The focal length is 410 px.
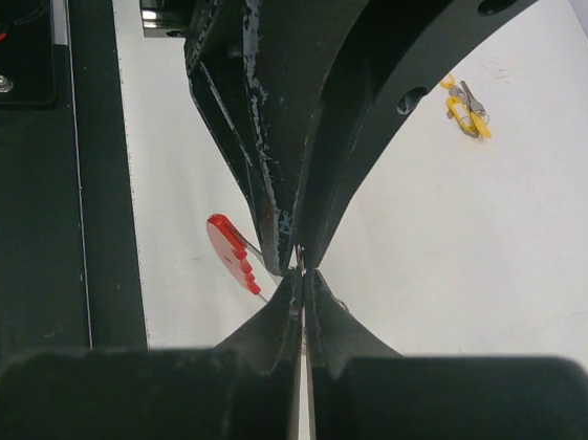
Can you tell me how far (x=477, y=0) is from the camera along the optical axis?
8.1 centimetres

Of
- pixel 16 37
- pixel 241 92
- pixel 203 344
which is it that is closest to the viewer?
pixel 241 92

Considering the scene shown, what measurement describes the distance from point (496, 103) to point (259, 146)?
50.0 cm

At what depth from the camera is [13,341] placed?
0.269 meters

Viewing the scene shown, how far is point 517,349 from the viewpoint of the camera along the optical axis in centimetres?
39.1

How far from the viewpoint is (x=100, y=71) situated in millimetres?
362

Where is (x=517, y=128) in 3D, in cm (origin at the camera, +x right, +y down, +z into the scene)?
(28.2, -11.6, 50.7)

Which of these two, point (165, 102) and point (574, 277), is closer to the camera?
point (165, 102)

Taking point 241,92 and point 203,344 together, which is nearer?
point 241,92

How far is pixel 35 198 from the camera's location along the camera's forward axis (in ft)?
1.000

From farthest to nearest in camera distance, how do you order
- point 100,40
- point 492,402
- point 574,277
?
point 574,277 → point 100,40 → point 492,402

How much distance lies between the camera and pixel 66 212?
1.014ft

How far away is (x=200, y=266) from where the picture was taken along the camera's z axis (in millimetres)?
328

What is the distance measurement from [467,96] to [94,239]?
0.441 m

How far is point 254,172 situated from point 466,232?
0.343 m

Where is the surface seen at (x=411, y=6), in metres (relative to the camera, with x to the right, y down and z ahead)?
(0.025, -0.044, 0.085)

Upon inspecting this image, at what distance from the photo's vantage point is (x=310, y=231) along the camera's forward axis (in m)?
0.143

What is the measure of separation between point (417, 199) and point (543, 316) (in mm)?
182

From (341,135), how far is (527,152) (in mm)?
477

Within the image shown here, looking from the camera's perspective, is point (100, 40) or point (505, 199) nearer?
point (100, 40)

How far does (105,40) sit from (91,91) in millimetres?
57

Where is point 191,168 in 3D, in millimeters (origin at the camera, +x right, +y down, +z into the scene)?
(-88, -44, 356)

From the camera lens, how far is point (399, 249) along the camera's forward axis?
0.391m
